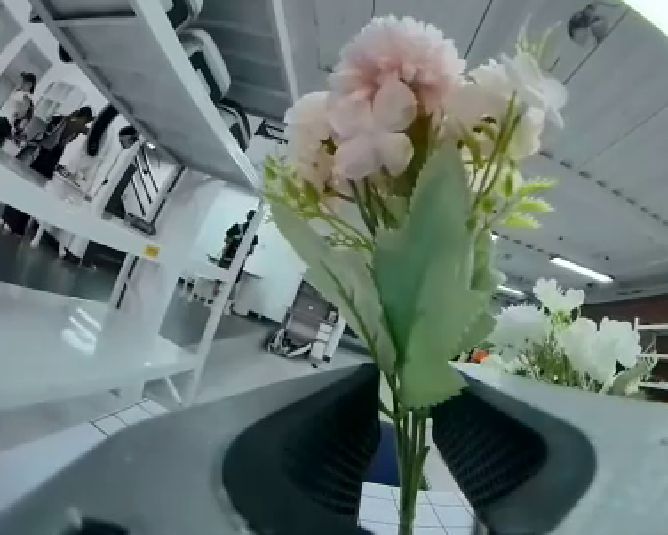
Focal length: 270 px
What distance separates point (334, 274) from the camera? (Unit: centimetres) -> 10.7 cm
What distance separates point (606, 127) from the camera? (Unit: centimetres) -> 122.4 cm
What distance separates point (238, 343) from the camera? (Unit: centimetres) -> 403.3 cm
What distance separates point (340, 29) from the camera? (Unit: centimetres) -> 165.2 cm
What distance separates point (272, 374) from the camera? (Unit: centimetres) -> 357.2 cm
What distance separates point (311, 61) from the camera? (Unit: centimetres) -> 204.1 cm
